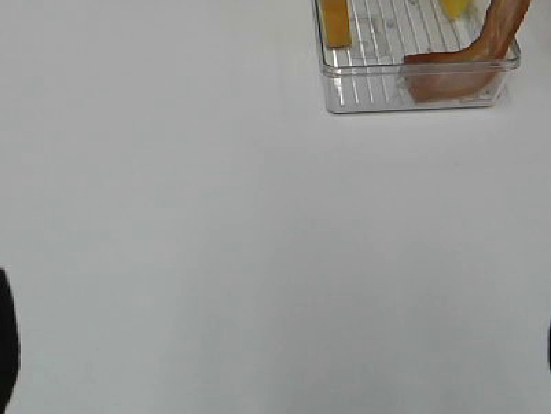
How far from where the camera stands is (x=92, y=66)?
50.8 cm

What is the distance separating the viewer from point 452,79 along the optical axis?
45.9 centimetres

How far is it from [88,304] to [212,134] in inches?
5.58

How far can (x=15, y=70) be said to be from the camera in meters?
0.505

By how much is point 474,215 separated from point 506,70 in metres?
0.106

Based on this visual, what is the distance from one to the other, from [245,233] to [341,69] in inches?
4.89

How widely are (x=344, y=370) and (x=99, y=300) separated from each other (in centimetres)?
14.3

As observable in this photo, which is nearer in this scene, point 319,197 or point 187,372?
point 187,372

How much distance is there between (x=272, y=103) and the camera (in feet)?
1.588

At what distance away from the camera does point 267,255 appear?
413 millimetres

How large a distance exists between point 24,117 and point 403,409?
317 mm

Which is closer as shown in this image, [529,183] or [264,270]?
[264,270]

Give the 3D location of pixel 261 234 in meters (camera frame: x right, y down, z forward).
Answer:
(-0.008, 0.017, 0.422)

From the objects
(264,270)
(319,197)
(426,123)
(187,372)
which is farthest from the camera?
(426,123)

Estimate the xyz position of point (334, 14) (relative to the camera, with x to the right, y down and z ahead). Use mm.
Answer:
(43, -141, 485)

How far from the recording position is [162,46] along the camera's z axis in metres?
0.520

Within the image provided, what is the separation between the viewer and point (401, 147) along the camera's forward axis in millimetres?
460

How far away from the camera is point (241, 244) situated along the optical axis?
0.418 metres

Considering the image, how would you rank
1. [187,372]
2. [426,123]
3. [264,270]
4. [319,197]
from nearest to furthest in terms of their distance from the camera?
1. [187,372]
2. [264,270]
3. [319,197]
4. [426,123]

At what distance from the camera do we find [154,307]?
395mm

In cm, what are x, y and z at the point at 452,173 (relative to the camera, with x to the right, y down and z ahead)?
(11.7, -2.2, 44.8)

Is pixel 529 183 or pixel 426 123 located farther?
pixel 426 123

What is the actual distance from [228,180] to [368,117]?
0.367 feet
